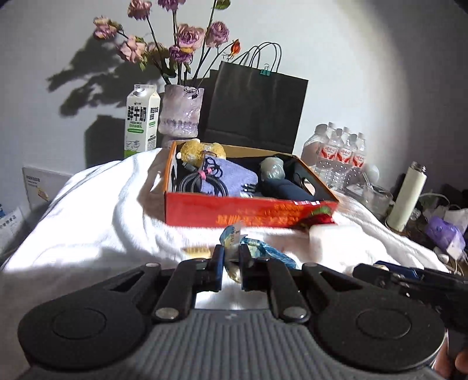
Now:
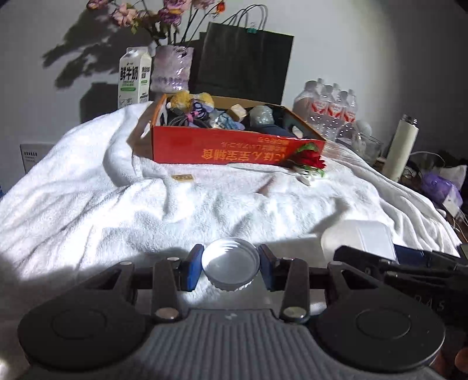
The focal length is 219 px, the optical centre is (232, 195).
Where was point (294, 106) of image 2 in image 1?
[304, 150]
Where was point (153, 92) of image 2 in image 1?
[161, 134]
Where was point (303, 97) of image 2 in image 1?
[313, 141]
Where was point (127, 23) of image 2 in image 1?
[135, 59]
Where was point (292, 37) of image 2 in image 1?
[306, 81]
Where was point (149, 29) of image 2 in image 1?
[158, 65]
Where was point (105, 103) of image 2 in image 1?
[111, 138]
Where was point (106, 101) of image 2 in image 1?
[111, 136]
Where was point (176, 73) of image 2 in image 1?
[185, 116]
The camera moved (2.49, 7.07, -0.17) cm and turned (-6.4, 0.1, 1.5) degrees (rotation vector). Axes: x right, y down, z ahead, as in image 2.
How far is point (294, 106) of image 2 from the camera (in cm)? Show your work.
Match in image 1: (304, 150)
Lens distortion: too large to triangulate
Depth: about 68.9 cm
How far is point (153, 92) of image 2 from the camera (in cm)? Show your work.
Match in image 1: (161, 134)
Lens distortion: too large to triangulate
Depth: about 57.2 cm
